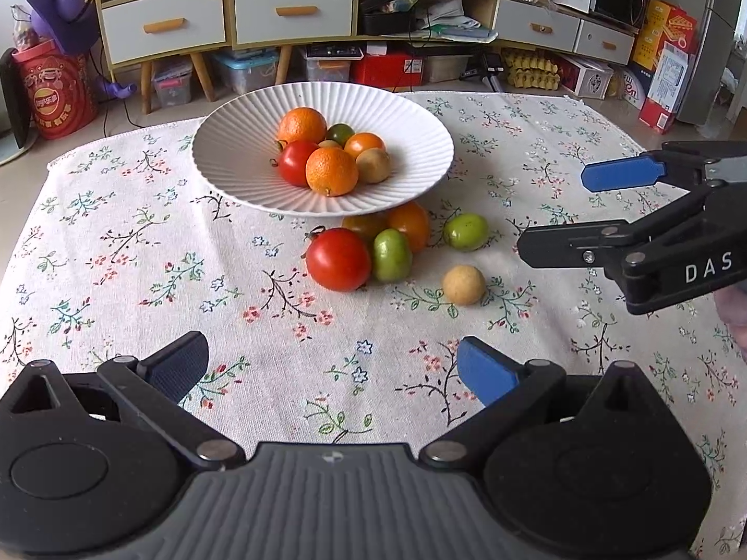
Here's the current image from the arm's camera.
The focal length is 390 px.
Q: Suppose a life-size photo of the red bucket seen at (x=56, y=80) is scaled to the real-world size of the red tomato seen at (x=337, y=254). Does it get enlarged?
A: No
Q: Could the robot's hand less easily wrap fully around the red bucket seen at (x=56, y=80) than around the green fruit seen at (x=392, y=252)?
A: Yes
